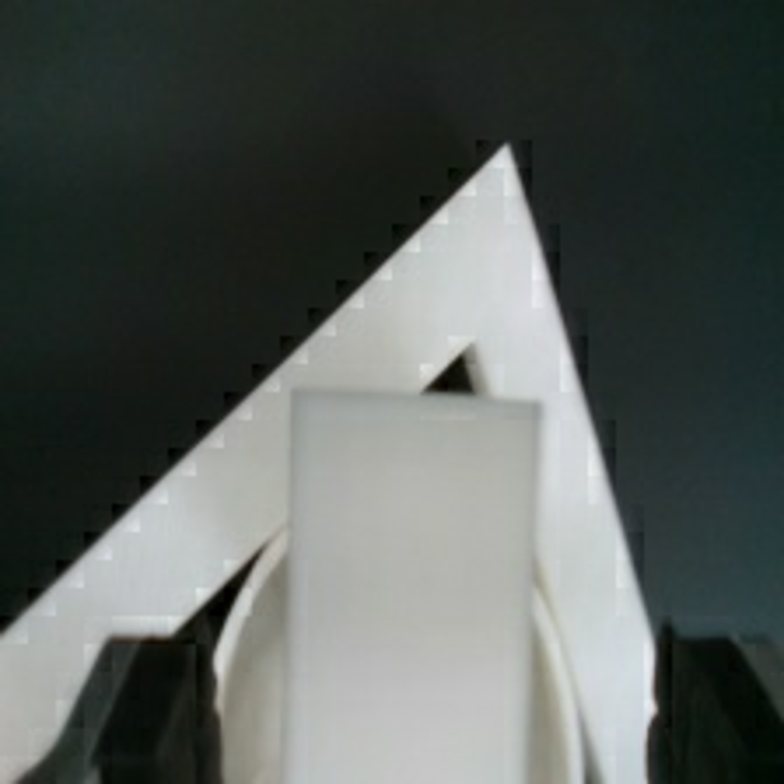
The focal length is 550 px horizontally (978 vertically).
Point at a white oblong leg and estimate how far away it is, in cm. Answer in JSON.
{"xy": [414, 561], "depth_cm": 10.1}
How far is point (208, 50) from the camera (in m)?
0.161
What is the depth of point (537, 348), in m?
0.139
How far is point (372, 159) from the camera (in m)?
0.165
